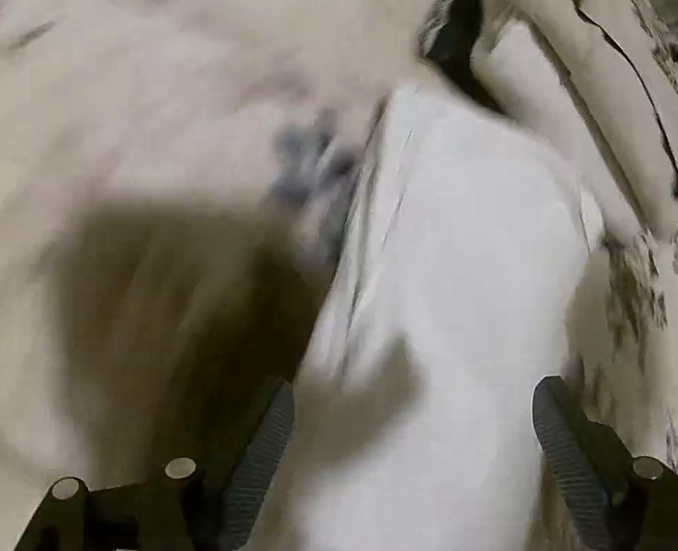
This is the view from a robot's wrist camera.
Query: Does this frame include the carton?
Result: no
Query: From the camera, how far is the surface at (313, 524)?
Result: Maybe 17.4 centimetres.
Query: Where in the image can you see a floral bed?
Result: (60, 144)
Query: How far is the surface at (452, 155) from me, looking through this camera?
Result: 25.8 centimetres, roughly.
